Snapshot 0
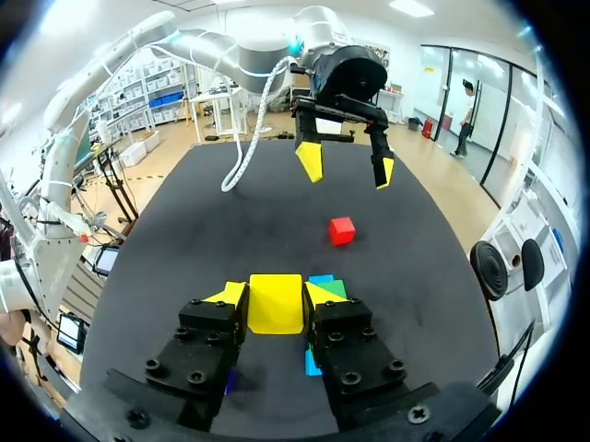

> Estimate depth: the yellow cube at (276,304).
9.3 centimeters
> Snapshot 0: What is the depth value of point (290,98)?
326.0 centimeters
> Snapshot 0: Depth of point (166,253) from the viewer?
27.4 centimeters
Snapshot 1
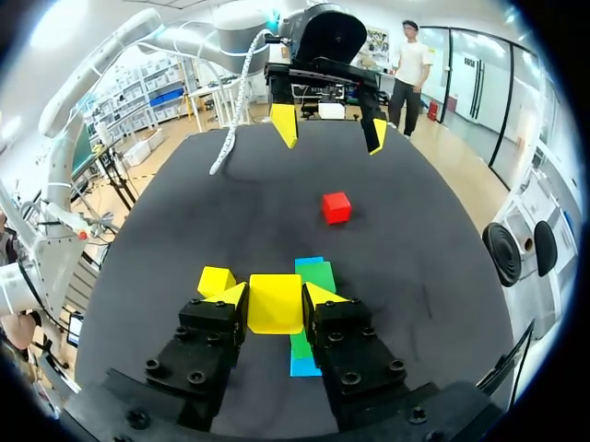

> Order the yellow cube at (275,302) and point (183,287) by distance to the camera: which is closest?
The yellow cube at (275,302)
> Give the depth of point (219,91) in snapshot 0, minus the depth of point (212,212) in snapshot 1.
159.9 centimeters
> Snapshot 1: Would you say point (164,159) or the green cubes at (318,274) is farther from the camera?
Point (164,159)
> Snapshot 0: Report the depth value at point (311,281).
21.7 centimeters
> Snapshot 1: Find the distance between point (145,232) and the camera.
27.7 centimeters
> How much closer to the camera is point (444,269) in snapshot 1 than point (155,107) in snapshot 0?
308.2 centimeters
